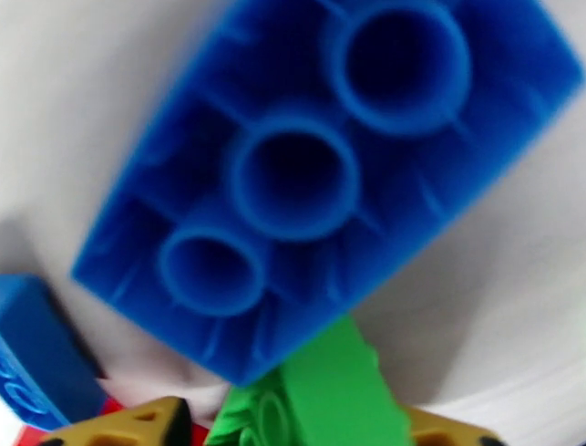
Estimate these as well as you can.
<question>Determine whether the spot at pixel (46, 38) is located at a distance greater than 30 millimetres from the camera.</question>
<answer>yes</answer>
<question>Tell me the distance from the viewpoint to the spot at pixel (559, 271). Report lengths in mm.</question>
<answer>~66 millimetres</answer>
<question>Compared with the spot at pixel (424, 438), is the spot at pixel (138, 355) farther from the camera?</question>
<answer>yes</answer>
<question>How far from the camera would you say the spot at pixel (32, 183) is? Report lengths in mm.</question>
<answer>~66 millimetres</answer>
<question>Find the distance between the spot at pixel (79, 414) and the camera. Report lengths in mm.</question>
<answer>~80 millimetres</answer>
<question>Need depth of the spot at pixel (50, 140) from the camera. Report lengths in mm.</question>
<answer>~61 millimetres</answer>
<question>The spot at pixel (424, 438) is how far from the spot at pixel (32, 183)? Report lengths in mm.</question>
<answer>~100 millimetres</answer>
